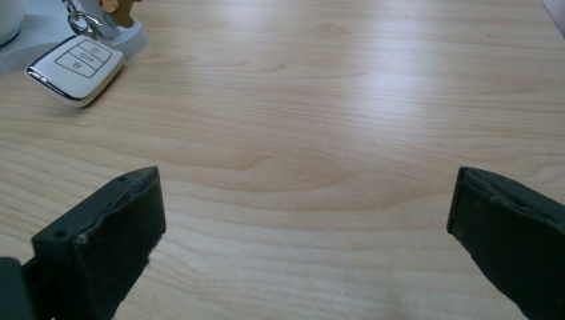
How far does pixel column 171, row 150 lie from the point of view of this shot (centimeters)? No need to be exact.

19 centimeters.

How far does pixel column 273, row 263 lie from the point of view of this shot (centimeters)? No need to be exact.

13 centimeters.

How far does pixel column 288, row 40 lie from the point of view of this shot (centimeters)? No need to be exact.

26 centimeters.

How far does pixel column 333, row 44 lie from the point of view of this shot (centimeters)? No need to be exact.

25 centimeters.

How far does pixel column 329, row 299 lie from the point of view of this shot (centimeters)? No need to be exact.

12 centimeters.

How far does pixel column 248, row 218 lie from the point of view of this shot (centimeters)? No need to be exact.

15 centimeters.

